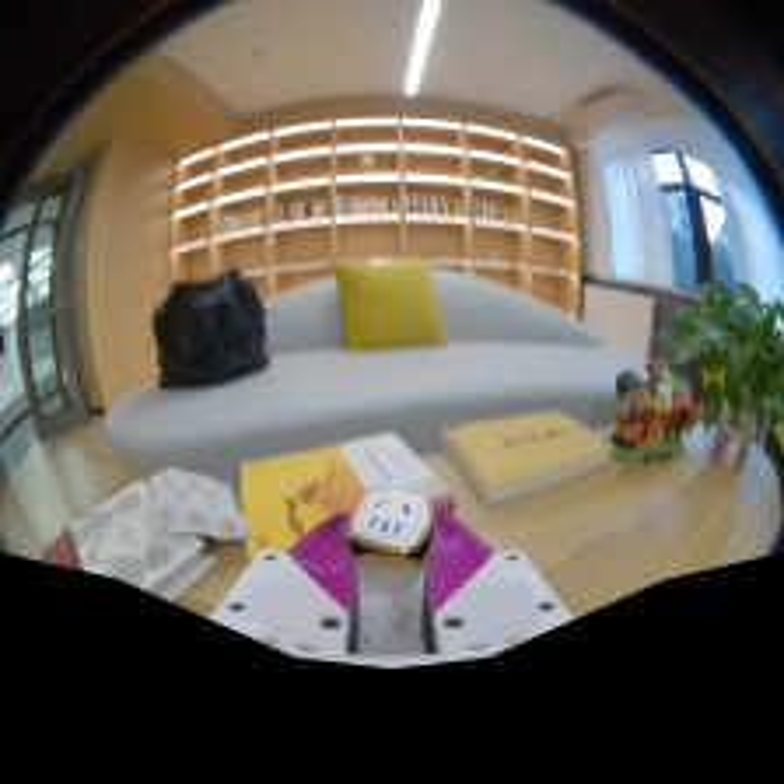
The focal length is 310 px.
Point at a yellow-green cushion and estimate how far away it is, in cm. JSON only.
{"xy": [397, 302], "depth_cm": 110.4}
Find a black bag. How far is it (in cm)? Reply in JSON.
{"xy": [208, 334], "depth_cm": 70.4}
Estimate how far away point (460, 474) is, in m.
0.341
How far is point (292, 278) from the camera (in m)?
2.419
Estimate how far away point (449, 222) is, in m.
2.289
